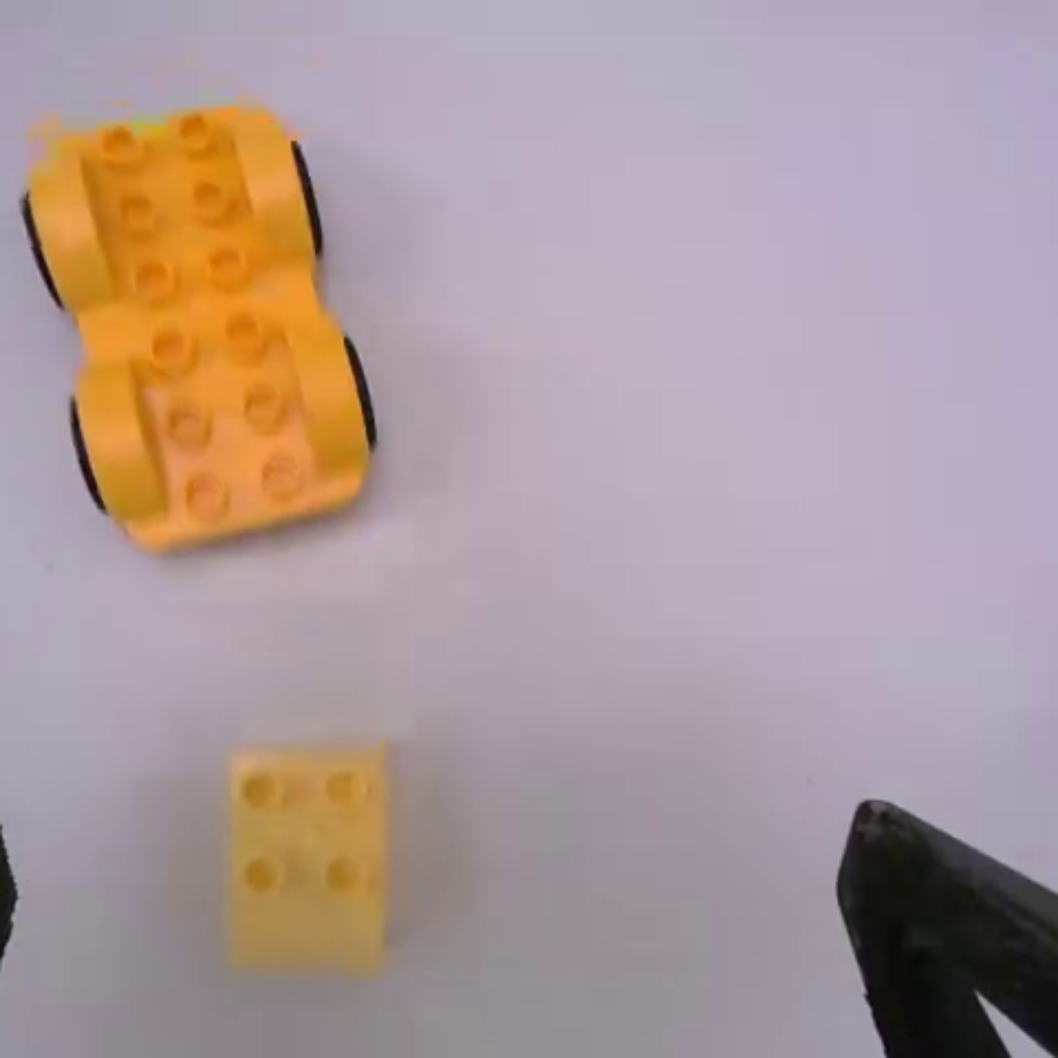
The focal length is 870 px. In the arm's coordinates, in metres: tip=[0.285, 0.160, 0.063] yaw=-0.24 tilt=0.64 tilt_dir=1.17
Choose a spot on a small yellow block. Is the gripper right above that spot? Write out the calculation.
Small yellow block: pixel (307, 862)
Spot straight below the gripper: (378, 786)
Error right in the image ~ -0.013 m
Error up in the image ~ -0.014 m
Image right, in the arm's axes = (cos(yaw), sin(yaw)) = (cos(-0.24), sin(-0.24)) = (0.971, -0.238)
Image up, in the arm's axes = (-sin(yaw), cos(yaw)) = (0.238, 0.971)
Move = error right * image right + error up * image up = -0.013 * (0.971, -0.238) + (-0.014) * (0.238, 0.971) = (-0.016, -0.011) m
New position = tip + move = (0.285, 0.160) + (-0.016, -0.011) = (0.269, 0.149) m
Length of the move = sqrt((-0.016)**2 + (-0.011)**2) = 0.019 m
Lined up (within 0.02 m)? 0.019 < 0.02, so yes
